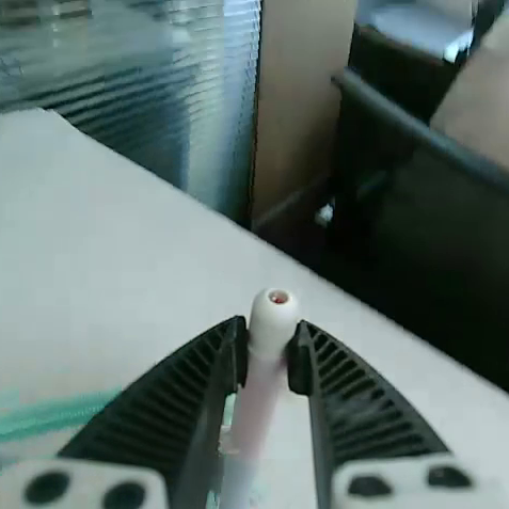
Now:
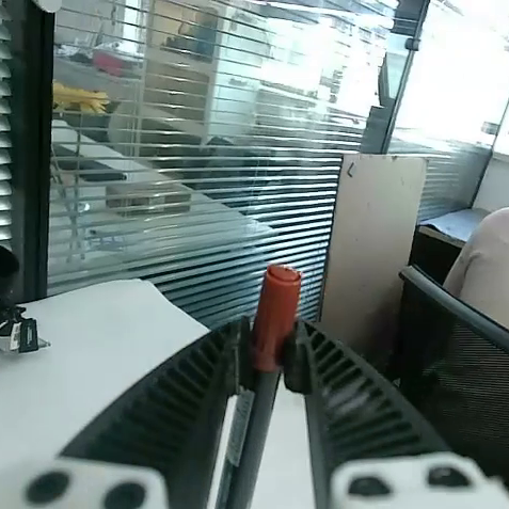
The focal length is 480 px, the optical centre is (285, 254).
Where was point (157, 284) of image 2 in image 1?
[64, 114]
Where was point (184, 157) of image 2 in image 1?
out of view
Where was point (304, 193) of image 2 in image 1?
out of view
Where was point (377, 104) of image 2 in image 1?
out of view
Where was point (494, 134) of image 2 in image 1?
out of view
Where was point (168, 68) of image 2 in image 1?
out of view
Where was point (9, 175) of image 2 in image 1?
out of view
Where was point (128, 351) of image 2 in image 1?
[42, 190]
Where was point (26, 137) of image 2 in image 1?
out of view
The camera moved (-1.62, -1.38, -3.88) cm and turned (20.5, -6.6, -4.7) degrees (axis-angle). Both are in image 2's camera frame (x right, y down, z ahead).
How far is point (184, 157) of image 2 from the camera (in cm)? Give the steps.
Match in image 1: out of view, so can't triangulate
Estimated depth ≈ 88.1 cm
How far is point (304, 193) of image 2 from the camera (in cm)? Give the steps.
Match in image 1: out of view, so can't triangulate
Estimated depth ≈ 117.0 cm
